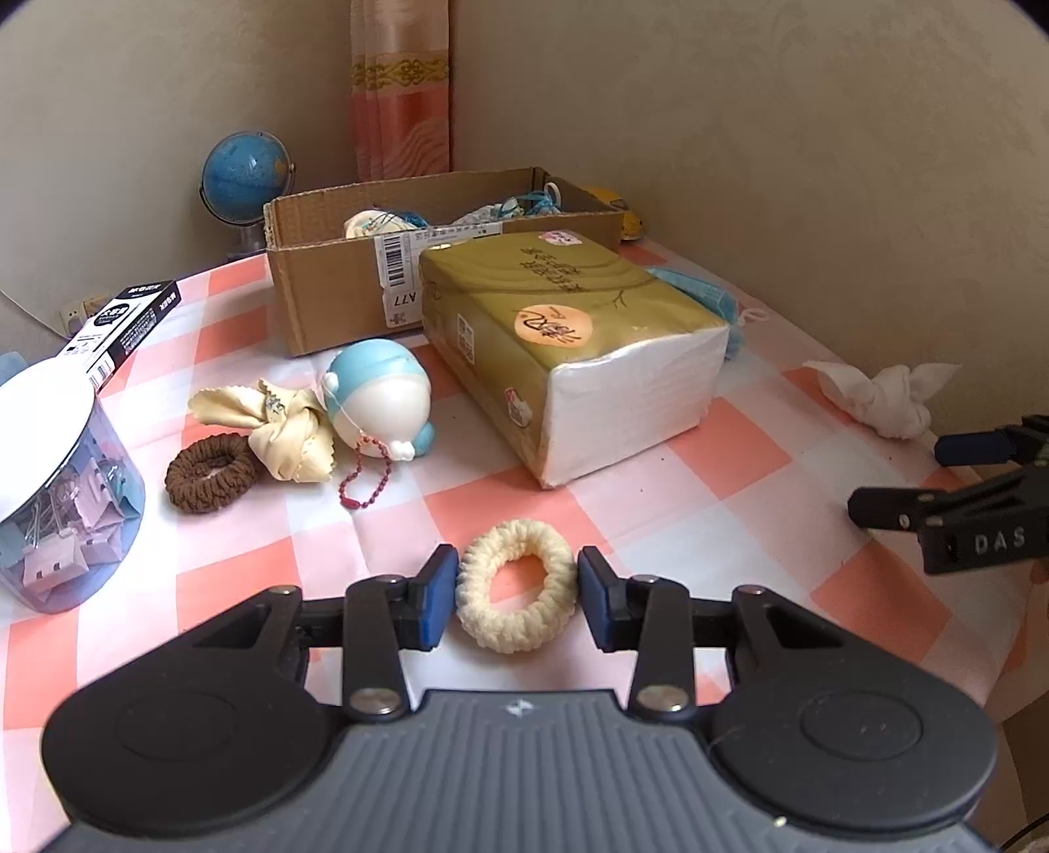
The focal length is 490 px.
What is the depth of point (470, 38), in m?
0.608
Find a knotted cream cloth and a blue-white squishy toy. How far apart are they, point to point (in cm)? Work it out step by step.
Knotted cream cloth: at (288, 427), depth: about 18.4 cm
Blue-white squishy toy: at (379, 401), depth: about 18.5 cm
Gap across the image: about 4.1 cm
Depth gap = 18.5 - 18.4 = 0.1 cm
Distance = sqrt(gap across the image^2 + depth gap^2) = sqrt(4.1^2 + 0.1^2) = 4.1 cm
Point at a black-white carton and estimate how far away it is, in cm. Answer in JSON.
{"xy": [124, 322], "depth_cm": 27.8}
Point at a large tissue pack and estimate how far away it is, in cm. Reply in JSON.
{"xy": [564, 342], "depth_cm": 17.1}
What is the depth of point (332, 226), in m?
0.337
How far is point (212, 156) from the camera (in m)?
0.746
